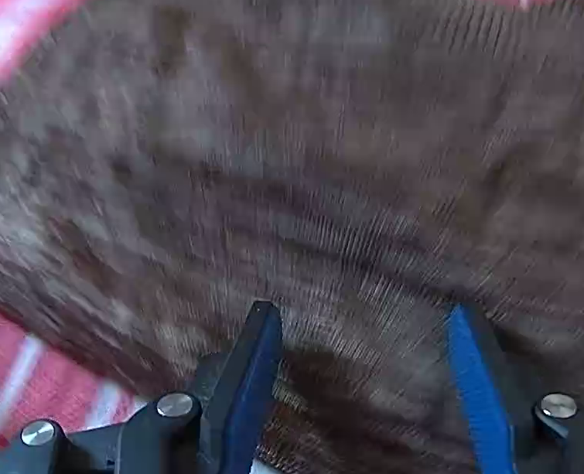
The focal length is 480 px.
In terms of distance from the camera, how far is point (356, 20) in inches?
8.10

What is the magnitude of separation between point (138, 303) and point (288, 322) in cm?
5.7

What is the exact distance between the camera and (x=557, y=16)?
197 mm

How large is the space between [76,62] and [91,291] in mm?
136

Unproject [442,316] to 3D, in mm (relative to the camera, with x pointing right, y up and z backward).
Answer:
(45, -25, -138)

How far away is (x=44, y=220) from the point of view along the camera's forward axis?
19.7 cm

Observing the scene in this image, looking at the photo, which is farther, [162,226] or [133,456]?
[162,226]

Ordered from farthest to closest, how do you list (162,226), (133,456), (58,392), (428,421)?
(162,226) → (58,392) → (428,421) → (133,456)

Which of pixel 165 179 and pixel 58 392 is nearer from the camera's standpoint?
pixel 58 392

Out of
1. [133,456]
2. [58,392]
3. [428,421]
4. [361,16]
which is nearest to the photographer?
[133,456]

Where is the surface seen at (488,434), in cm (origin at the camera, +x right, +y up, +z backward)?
(3.5, -3.8, -7.8)

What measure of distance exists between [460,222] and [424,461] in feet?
0.260

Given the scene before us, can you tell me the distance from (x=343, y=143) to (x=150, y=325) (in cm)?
9.9

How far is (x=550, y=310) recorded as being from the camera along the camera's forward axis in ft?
0.421

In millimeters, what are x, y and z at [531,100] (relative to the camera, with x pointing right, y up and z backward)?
(99, 57, -175)

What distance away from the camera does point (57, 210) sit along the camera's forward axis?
19.8cm

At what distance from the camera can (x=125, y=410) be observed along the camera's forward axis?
145 millimetres

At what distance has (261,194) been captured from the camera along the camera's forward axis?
0.179 metres

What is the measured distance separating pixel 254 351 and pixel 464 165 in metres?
0.109

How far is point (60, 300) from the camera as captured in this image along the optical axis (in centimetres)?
17.2

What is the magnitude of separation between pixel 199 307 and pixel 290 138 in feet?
0.247

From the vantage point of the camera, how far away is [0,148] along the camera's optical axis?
0.724 feet

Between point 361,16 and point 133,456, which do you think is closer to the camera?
point 133,456
